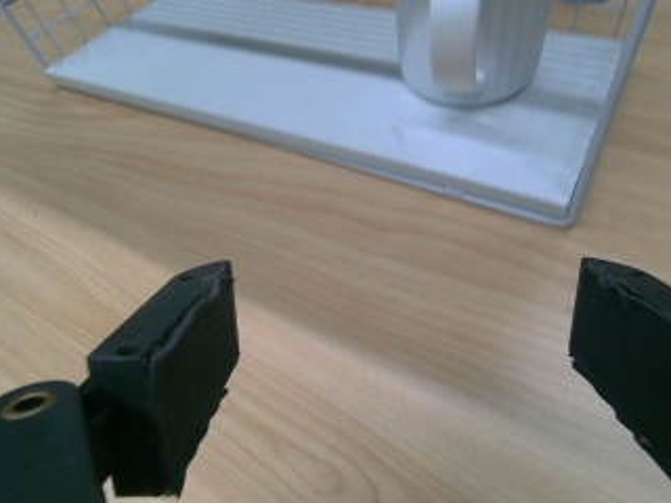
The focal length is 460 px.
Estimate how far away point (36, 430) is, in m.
0.055
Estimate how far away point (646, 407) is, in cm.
7.6
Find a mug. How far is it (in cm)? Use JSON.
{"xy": [470, 40], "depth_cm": 19.0}
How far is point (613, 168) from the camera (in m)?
0.238
